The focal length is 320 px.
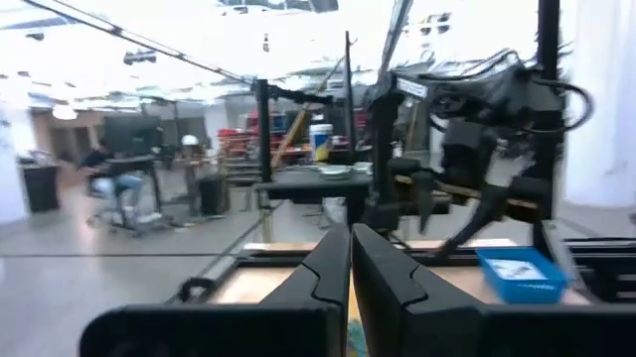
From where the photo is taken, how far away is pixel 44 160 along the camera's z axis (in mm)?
4706

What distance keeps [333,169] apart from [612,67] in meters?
3.07

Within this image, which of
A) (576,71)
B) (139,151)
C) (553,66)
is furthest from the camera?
(139,151)

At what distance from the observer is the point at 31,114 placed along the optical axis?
14.982ft

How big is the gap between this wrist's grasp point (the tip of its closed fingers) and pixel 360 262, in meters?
0.02

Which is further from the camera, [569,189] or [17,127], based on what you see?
[17,127]

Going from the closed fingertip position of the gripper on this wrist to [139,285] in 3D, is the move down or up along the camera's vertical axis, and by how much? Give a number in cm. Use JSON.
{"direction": "down", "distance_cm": 83.2}

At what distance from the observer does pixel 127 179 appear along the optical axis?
12.961 feet

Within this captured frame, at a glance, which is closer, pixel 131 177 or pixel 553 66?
pixel 553 66

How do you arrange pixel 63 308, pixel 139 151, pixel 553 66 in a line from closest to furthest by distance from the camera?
pixel 553 66 → pixel 63 308 → pixel 139 151

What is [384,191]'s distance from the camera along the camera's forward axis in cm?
72.8

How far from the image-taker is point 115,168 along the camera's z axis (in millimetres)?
3826

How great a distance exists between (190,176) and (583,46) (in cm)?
467.9

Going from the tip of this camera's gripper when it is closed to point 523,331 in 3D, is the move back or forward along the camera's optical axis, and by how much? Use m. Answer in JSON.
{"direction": "back", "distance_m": 0.075}

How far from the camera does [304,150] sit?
169.5 cm

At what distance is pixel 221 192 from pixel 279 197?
3.25 metres

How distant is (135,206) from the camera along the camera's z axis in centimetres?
407.1

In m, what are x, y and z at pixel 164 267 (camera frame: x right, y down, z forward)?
(-1.428, 0.784, 2.919)

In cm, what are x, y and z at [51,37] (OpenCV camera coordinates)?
(-377.8, -202.7, 446.0)

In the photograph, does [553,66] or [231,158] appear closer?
[553,66]

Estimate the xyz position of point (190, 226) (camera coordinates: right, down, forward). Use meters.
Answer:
(-1.622, 0.560, 3.984)

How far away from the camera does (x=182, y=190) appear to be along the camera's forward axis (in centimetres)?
452.4

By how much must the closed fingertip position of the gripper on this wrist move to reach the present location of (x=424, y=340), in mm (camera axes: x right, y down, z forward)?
(6, 5, -61)

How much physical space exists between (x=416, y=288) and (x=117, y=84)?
19.225ft

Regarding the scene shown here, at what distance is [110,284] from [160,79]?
3325mm

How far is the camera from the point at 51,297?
251.3 centimetres

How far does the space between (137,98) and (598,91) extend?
5715 mm
